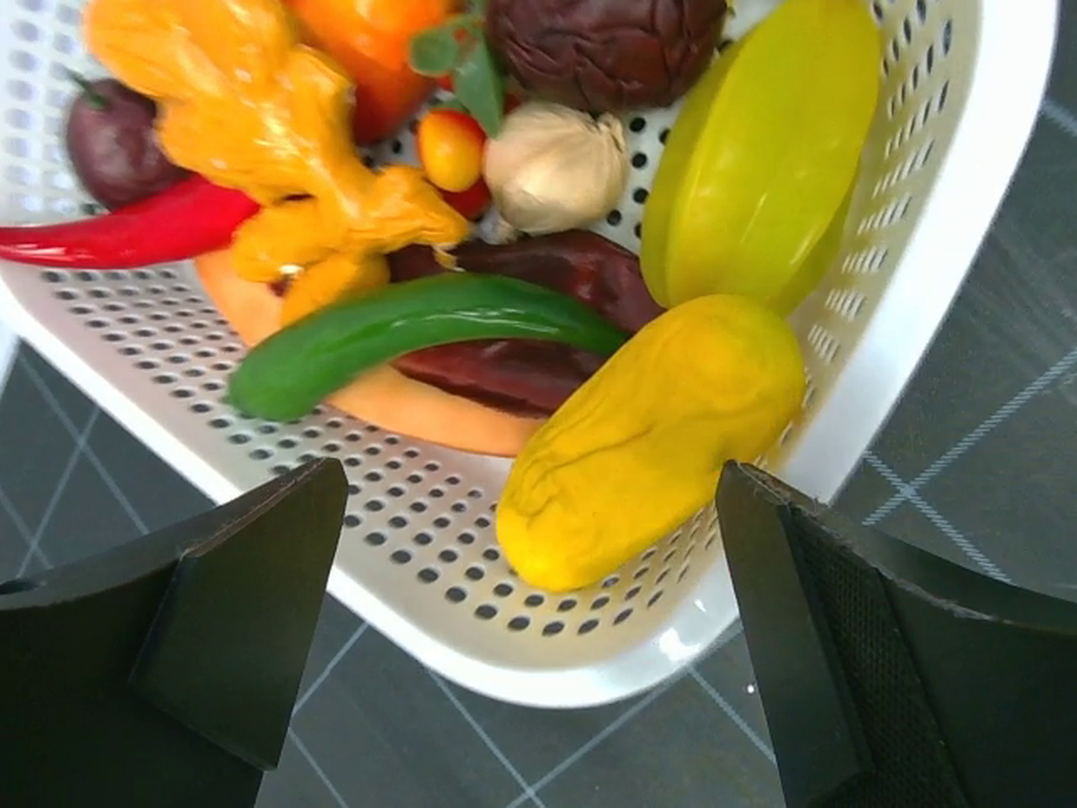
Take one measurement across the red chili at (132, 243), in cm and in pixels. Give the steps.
True size ≈ 2.5 cm
Edges: (123, 208), (138, 266)
Apparent size = √((138 − 123)² + (266 − 208)²) = 60 px
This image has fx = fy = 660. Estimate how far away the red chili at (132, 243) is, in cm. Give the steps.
Distance from the camera = focal length × true size / apparent size = 660 × 2.5 / 60 = 27.5 cm
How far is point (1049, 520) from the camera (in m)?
0.196
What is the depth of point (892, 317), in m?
0.130
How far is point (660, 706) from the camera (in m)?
0.259
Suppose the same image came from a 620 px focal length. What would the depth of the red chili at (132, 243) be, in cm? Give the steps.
Distance from the camera = focal length × true size / apparent size = 620 × 2.5 / 60 = 25.8 cm
